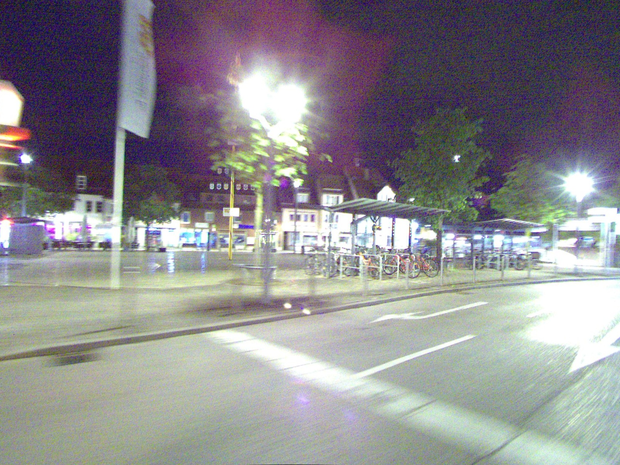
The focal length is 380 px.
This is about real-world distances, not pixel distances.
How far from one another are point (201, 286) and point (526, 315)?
7.59 m

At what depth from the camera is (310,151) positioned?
11.4 m

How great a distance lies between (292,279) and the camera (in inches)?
463

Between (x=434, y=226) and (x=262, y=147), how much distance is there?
439 inches

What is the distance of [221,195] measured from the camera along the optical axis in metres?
56.1

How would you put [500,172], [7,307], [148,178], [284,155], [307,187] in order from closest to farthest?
[7,307], [284,155], [500,172], [148,178], [307,187]

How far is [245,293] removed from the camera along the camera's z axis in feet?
30.6

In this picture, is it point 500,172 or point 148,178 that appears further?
point 148,178

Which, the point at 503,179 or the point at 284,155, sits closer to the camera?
the point at 284,155

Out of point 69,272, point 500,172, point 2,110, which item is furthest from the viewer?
point 500,172

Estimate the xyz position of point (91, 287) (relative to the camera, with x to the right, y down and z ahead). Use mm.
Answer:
(-5506, 1339, 9363)

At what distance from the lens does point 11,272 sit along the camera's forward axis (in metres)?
12.8

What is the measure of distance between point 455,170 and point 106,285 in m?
15.2

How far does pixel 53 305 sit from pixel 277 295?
4567mm

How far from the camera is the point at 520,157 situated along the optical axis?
2553 cm

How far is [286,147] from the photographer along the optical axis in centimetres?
1135

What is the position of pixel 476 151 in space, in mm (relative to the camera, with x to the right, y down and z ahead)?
(7401, -3481, 17414)

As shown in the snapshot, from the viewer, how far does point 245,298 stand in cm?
858

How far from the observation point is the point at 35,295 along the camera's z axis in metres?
8.20

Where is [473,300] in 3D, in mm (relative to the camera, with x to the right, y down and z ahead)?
(4187, 1666, 9978)

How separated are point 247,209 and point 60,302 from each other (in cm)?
4929

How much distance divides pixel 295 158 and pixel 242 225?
4554 cm

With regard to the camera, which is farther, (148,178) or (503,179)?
(148,178)
